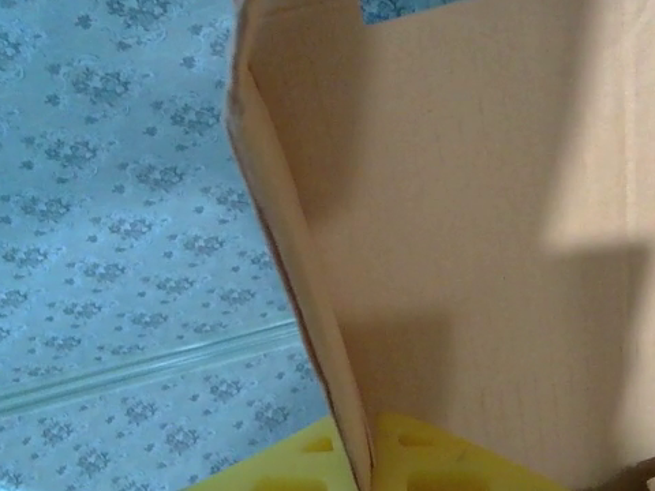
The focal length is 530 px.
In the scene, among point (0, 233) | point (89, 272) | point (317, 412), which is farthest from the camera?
point (317, 412)

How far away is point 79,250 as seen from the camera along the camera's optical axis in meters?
0.653

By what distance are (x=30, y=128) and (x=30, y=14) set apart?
0.117 metres

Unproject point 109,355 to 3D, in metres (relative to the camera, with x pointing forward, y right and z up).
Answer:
(0.822, -0.326, -0.165)

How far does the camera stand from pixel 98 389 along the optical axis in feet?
2.731

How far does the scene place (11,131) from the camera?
1.723ft

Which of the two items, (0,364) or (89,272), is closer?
(89,272)

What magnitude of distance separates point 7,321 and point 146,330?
0.568ft

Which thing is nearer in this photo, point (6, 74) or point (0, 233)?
point (6, 74)

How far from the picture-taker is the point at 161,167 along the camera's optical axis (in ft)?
1.896

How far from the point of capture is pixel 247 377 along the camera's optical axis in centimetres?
79.0

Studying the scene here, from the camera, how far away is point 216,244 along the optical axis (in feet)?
2.221

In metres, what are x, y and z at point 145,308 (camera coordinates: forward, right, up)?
(0.752, -0.250, -0.087)

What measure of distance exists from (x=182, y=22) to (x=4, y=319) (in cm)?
48.8

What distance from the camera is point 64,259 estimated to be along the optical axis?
661mm

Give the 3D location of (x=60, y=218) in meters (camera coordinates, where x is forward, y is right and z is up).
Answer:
(0.613, -0.297, 0.030)

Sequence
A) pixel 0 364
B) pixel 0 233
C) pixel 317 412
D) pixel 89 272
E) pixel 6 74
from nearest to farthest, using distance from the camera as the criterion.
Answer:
pixel 6 74 → pixel 0 233 → pixel 89 272 → pixel 317 412 → pixel 0 364

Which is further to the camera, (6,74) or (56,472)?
(56,472)

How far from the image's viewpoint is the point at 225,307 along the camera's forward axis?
2.547ft

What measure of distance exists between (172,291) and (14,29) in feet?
1.219

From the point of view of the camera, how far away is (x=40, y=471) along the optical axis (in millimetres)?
777

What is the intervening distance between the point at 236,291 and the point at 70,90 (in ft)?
1.125

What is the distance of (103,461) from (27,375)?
0.599 feet
